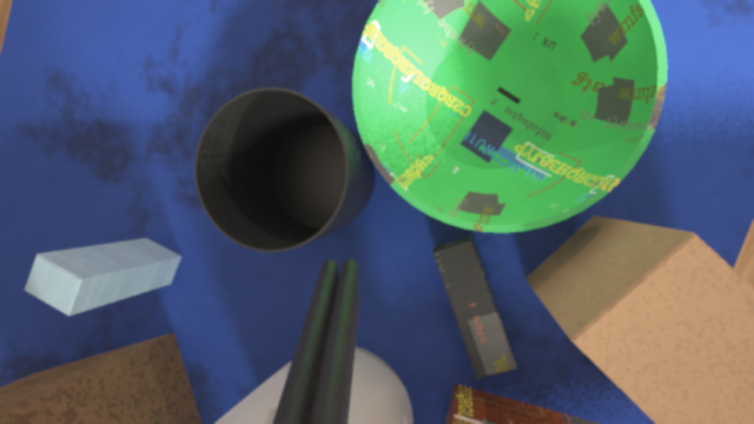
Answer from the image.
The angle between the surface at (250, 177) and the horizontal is 86°.
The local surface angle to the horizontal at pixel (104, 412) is 90°.
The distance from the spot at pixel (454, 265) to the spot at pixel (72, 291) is 17.0 cm.
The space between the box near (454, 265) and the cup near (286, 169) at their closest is 4.0 cm.
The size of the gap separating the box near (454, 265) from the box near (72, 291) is 14.7 cm.
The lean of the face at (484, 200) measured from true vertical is 36°.
